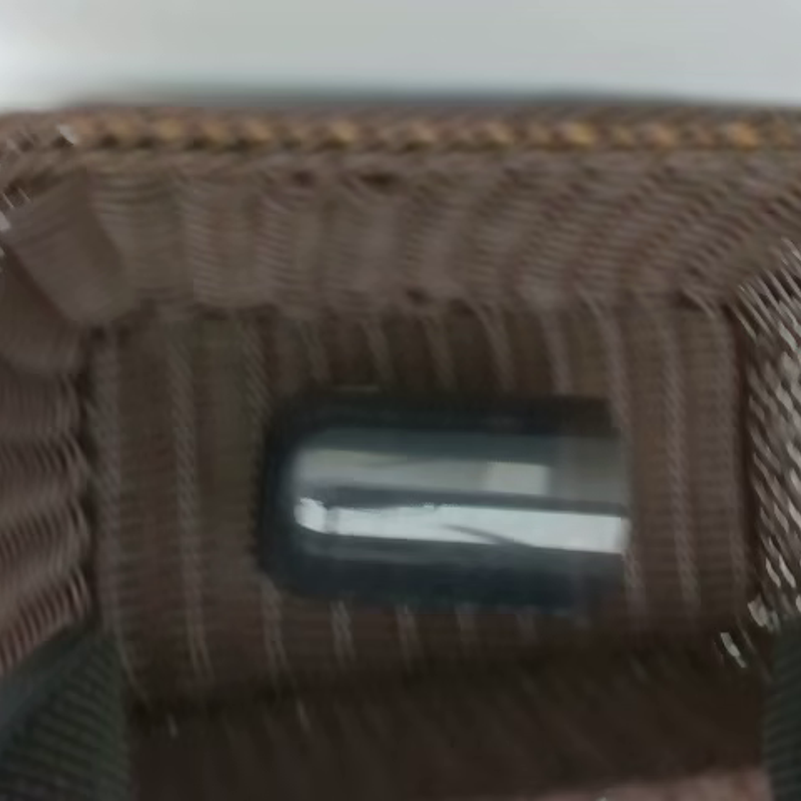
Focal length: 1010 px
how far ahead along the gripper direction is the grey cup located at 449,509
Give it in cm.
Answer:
16.1 cm
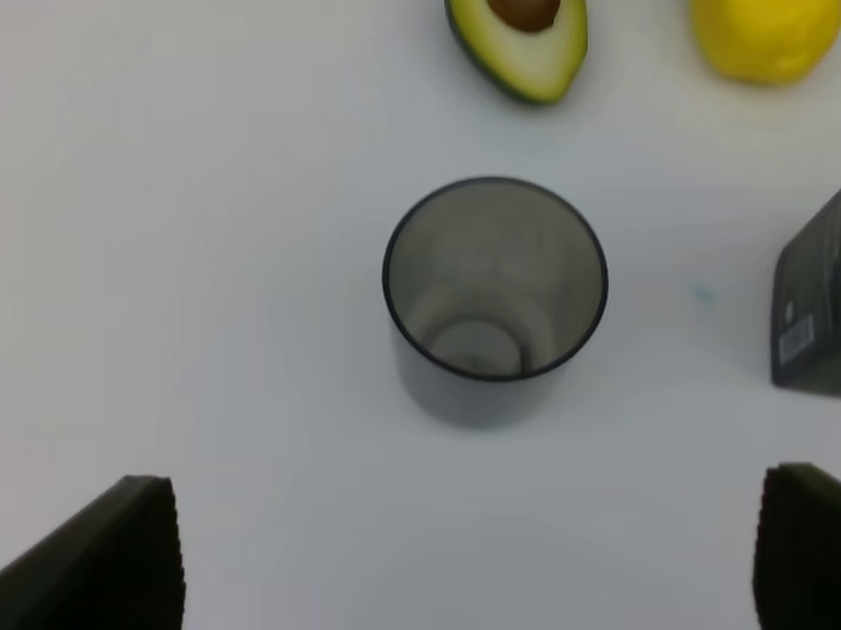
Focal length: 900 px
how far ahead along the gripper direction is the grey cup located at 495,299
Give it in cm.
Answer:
22.2 cm
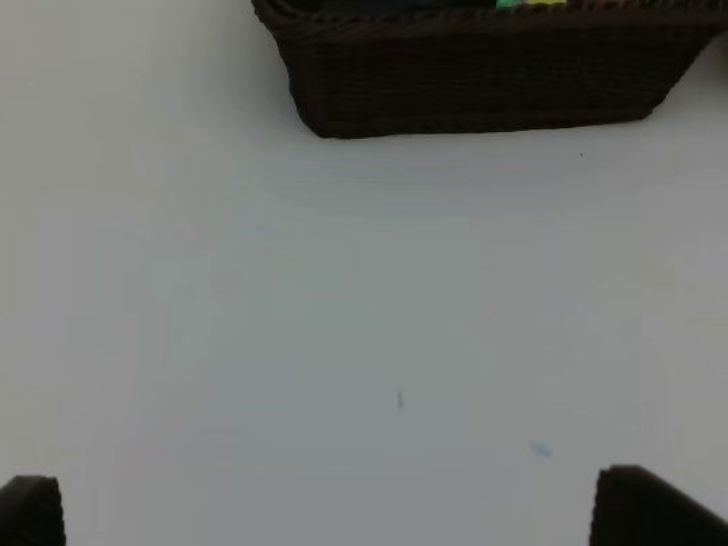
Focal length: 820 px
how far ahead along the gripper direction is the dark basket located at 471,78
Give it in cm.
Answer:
40.2 cm
